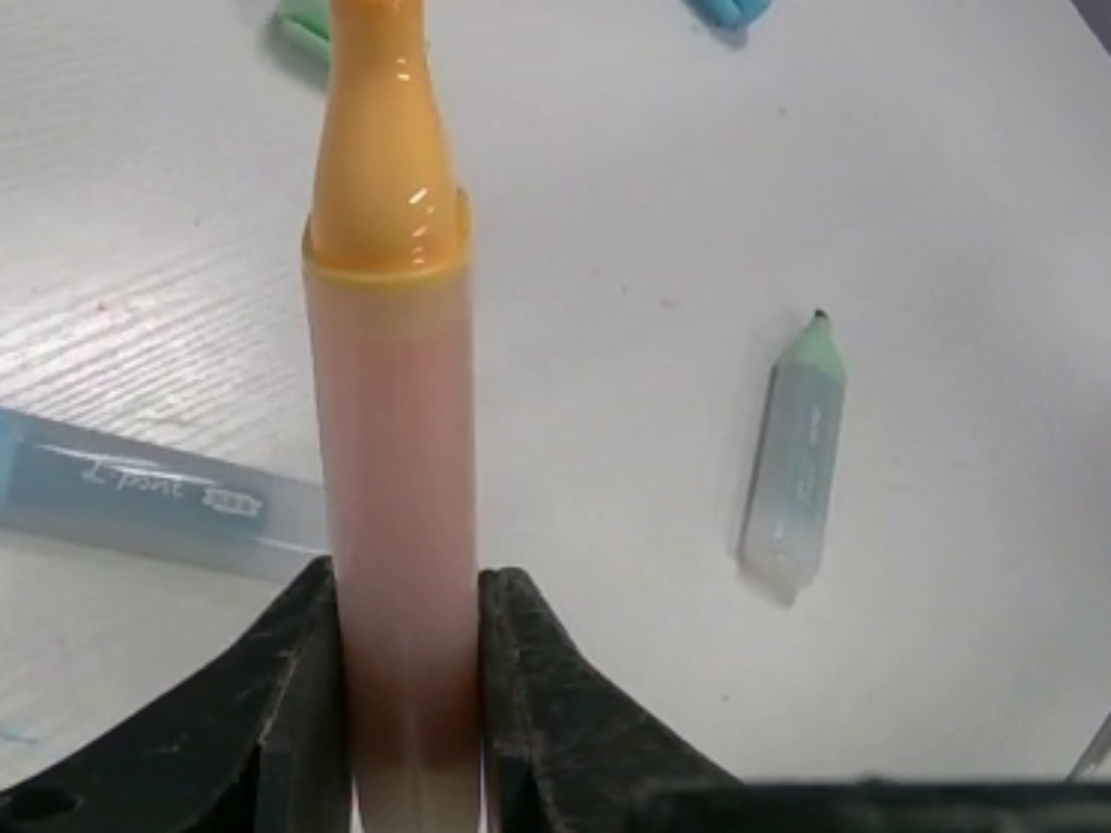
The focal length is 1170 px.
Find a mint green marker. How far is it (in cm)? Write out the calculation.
Pixel: (792, 452)
Edge pixels: (752, 449), (835, 463)
Apparent size = √((835 − 752)² + (463 − 449)²) = 84 px
True size ≈ 2.5 cm
Distance from the camera = focal length × true size / apparent size = 1170 × 2.5 / 84 = 34.8 cm
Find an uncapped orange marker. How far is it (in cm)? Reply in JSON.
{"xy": [392, 443], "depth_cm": 10.1}
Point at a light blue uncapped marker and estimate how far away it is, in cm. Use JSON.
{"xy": [85, 488], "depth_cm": 23.9}
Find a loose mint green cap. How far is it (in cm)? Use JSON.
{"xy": [303, 16], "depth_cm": 31.9}
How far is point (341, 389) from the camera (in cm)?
9.9
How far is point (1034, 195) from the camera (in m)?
0.511
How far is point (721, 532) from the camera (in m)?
0.337
